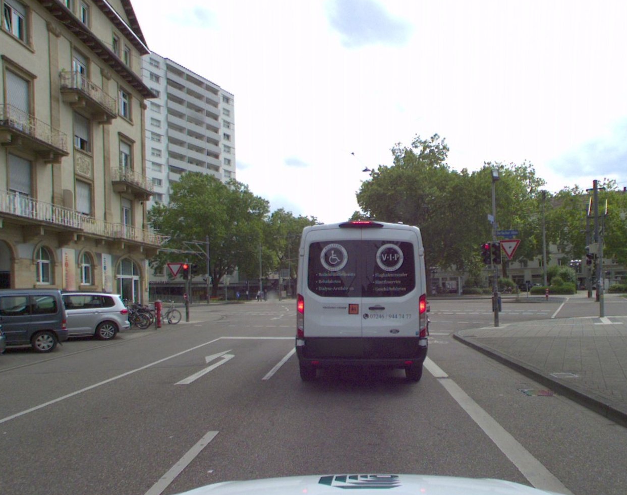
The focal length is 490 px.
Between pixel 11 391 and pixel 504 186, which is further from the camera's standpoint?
pixel 504 186

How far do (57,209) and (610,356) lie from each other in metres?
23.2

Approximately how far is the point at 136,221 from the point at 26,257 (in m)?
11.7

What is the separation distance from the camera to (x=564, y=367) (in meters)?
7.83

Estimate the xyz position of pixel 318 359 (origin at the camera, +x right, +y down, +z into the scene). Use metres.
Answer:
(0.09, 1.63, 7.06)

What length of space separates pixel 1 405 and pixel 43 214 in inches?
683

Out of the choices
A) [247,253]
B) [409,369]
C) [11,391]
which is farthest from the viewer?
[247,253]

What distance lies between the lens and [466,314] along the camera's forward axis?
24.2m

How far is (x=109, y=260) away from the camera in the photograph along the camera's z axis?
98.8ft

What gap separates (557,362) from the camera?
27.4ft

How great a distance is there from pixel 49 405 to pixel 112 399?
87cm

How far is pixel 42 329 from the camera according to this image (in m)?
14.1

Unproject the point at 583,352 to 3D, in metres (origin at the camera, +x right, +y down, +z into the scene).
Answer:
(5.41, 2.07, 9.20)

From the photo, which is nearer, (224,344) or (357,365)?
(357,365)

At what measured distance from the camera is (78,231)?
2548 centimetres

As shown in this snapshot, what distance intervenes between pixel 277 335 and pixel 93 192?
57.3ft

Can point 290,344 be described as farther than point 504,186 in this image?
No

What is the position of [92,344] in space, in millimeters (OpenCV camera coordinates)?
(-7028, 3140, 16190)

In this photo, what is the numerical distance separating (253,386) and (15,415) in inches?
124

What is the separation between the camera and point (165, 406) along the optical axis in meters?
6.60

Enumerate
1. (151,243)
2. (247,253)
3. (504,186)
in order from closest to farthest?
(151,243) → (504,186) → (247,253)

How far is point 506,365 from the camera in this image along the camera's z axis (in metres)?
9.19

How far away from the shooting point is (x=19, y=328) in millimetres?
13802
